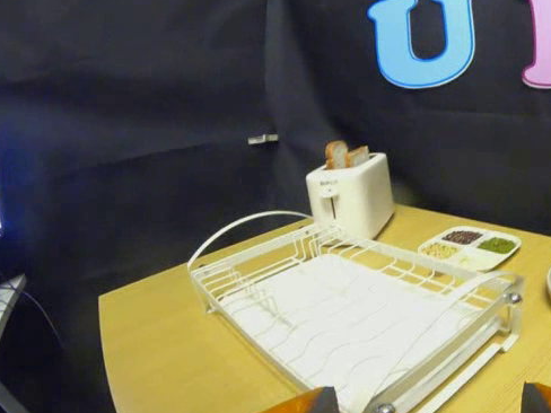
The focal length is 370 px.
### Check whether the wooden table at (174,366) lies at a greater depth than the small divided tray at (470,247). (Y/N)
N

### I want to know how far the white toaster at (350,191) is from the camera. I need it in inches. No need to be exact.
26 in

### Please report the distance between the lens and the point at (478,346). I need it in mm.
319 mm

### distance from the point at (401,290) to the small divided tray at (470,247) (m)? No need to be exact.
0.18 m

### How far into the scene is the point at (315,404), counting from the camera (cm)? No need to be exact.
12 cm

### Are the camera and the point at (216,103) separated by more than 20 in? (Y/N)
Y

